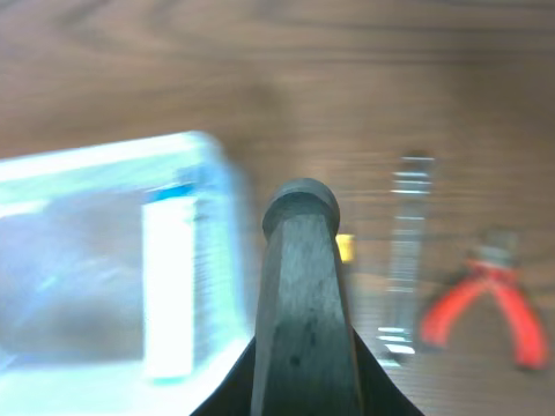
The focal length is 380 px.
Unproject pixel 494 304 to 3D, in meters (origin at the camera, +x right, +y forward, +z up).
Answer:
(0.167, 0.279, -0.074)

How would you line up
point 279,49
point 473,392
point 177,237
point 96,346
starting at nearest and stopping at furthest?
point 177,237 → point 473,392 → point 279,49 → point 96,346

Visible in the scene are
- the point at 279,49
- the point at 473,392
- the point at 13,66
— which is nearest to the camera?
the point at 473,392

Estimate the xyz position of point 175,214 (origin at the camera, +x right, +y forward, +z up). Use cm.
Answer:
(-6.9, 26.0, -0.4)

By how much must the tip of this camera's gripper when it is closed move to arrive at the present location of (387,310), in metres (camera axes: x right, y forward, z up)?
(0.084, 0.203, -0.048)

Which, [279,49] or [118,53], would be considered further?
[118,53]

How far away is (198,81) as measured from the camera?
0.34 meters

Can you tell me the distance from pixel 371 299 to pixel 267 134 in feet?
0.54

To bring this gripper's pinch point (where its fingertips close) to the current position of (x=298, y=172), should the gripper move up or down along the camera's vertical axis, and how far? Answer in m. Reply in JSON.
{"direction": "up", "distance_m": 0.064}

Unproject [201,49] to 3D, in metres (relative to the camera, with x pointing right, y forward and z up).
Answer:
(-0.068, 0.343, 0.144)

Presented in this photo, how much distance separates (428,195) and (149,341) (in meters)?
0.27

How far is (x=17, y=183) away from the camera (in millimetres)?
383

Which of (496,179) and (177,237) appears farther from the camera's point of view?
(496,179)

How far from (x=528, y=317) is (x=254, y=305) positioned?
21.6 centimetres

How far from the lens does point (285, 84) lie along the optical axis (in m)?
0.32

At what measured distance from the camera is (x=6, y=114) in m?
0.39

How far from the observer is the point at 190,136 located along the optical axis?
1.123 ft

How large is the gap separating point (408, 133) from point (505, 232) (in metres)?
0.11

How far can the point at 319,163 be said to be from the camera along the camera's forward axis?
1.031ft

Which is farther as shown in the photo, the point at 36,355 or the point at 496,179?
the point at 36,355

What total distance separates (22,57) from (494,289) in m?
0.48

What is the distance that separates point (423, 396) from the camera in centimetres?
28.9

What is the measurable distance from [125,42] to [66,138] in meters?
0.11

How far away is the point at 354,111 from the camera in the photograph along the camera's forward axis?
30.9 cm

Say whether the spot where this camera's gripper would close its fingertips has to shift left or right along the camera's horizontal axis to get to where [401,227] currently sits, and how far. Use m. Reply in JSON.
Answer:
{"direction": "right", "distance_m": 0.095}

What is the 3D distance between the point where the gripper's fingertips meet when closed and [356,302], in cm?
22.1

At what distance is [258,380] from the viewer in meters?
0.06
